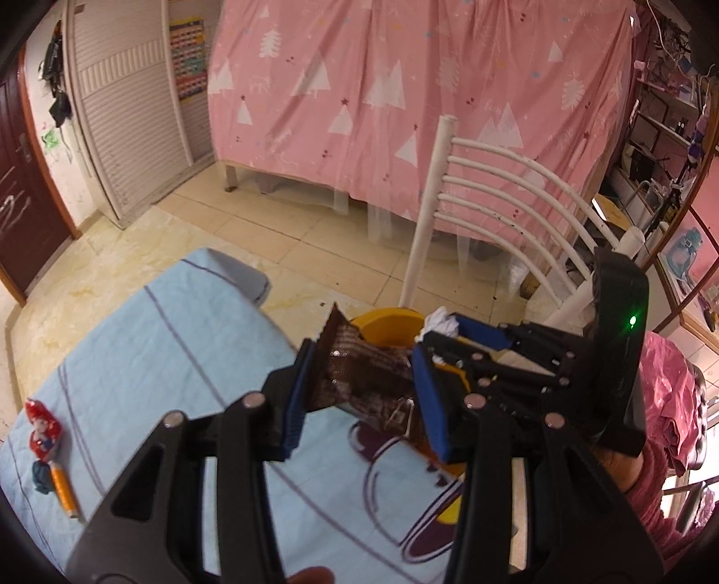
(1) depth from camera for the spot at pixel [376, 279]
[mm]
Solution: 1265 mm
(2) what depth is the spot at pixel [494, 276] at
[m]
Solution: 1.328 m
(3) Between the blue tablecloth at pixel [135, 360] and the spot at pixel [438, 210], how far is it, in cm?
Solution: 50.0 cm
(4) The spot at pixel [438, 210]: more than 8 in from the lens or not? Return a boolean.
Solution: true
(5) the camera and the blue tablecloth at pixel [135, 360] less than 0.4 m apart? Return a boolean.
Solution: true
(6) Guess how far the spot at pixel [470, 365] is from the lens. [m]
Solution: 0.164 m
